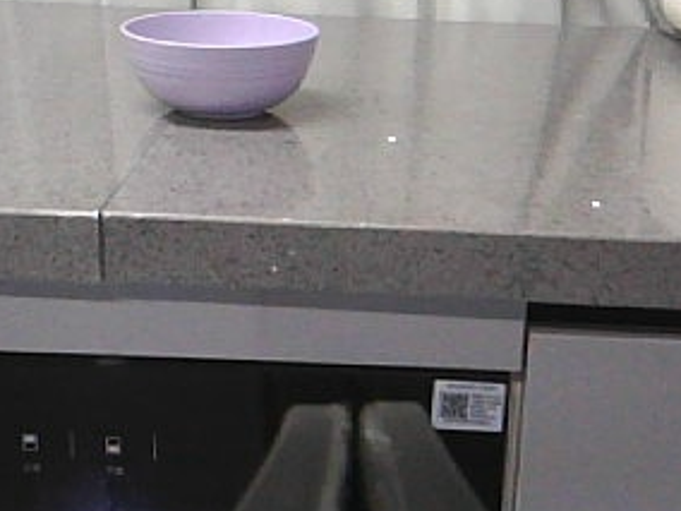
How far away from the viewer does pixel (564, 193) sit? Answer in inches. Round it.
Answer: I'd estimate 27 in.
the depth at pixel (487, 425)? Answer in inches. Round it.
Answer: I'd estimate 26 in.
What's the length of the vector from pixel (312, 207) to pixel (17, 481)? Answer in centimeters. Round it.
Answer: Looks like 24 cm.
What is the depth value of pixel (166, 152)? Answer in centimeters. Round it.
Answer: The depth is 73 cm.
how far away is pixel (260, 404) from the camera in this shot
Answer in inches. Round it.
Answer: 27 in from the camera.
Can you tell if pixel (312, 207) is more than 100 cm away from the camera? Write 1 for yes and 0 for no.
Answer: 0
